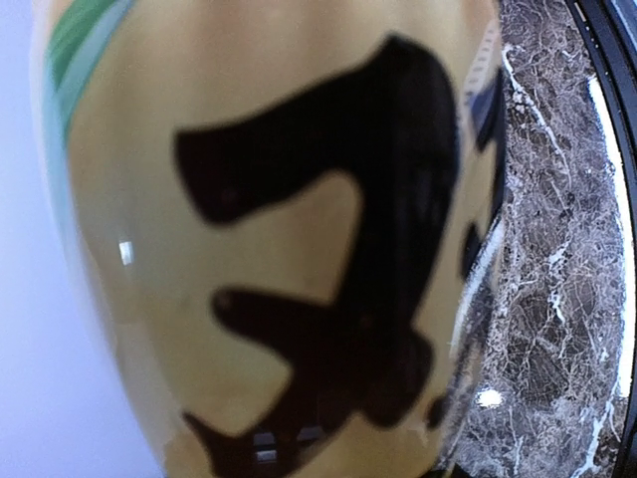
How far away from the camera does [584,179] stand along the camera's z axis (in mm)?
249

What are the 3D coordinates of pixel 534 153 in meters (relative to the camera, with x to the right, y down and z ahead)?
(0.224, -0.086, 0.282)

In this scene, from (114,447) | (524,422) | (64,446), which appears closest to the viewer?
(524,422)

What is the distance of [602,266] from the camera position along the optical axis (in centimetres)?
23.3

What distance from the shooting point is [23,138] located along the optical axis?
16.93 inches

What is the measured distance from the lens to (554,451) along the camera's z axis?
0.765ft

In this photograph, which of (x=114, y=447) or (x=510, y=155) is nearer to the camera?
(x=510, y=155)

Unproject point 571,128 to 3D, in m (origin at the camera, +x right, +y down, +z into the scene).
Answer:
(0.259, -0.110, 0.257)

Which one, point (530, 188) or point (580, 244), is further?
point (530, 188)

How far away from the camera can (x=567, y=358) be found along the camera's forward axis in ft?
0.804

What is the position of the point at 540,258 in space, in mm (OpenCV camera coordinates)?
(219, 17, 274)

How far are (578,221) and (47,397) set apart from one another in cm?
78.1

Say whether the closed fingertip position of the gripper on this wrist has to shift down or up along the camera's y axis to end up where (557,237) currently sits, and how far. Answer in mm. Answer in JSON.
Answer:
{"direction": "up", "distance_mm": 56}

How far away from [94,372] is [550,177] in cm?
73.1

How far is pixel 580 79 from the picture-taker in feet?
0.809

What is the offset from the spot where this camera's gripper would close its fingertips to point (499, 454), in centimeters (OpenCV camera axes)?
(19.5, 16.9, 17.7)

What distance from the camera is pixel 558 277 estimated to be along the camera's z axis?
0.261 metres

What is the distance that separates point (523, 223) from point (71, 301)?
66.6 cm

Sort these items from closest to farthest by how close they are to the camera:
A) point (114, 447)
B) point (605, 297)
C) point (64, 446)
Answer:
point (605, 297) → point (64, 446) → point (114, 447)

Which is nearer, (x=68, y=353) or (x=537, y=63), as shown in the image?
(x=537, y=63)

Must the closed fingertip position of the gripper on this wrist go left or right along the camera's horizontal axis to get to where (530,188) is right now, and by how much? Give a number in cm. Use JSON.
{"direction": "right", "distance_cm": 21.3}

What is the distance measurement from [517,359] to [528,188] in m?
0.168

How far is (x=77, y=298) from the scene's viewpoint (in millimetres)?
497

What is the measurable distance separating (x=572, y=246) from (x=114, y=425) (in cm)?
75.2

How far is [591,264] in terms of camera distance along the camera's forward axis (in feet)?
0.788

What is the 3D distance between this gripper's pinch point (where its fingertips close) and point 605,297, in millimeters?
301

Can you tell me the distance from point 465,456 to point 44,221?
69.8 cm
